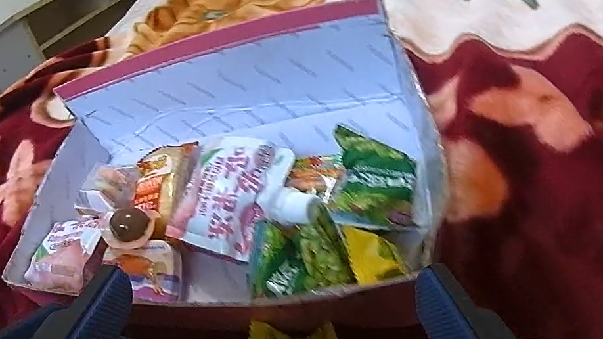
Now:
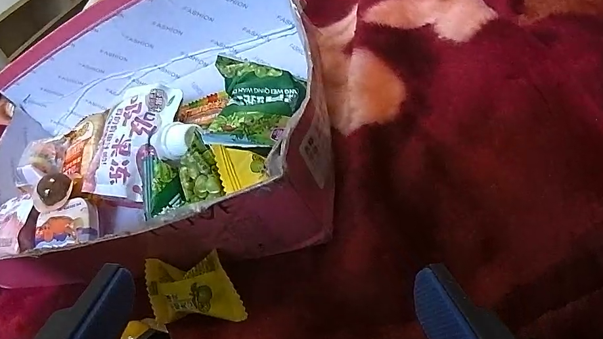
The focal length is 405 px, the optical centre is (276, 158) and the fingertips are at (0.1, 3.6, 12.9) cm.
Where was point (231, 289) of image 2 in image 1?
out of view
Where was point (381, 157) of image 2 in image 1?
[483, 249]
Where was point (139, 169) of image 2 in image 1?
[242, 228]
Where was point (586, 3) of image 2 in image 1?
out of view
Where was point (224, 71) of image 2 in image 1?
[343, 142]
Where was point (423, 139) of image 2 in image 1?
[522, 239]
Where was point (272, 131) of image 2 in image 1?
[393, 214]
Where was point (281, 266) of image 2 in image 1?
out of view
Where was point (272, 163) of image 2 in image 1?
[416, 260]
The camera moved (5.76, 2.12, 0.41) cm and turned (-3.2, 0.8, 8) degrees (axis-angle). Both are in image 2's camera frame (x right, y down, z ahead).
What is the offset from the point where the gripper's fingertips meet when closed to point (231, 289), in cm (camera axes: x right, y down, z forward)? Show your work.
Match in image 1: out of view, so can't triangulate
Depth ≈ 16.3 cm
Right of the camera ≈ -1.9 cm
Down from the camera ≈ 5.5 cm
Offset = (right, down, depth) - fingertips = (-1.9, 5.5, 16.3) - (0.1, 3.6, 12.9) = (-2.0, 1.9, 3.4) cm
Between the fingers? no
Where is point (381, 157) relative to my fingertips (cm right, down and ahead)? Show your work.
Match in image 1: (483, 249)
Lens distortion: too large to triangulate
Depth ≈ 17.3 cm
Right of the camera = (x - centre x) × depth / focal length = (381 - 276) × 17.3 / 405 = 4.5 cm
Down from the camera = (y - centre y) × depth / focal length = (157 - 158) × 17.3 / 405 = 0.0 cm
Offset = (right, down, depth) - fingertips = (4.5, 0.0, 17.3) - (0.1, 3.6, 12.9) = (4.4, -3.6, 4.4) cm
Between the fingers? no
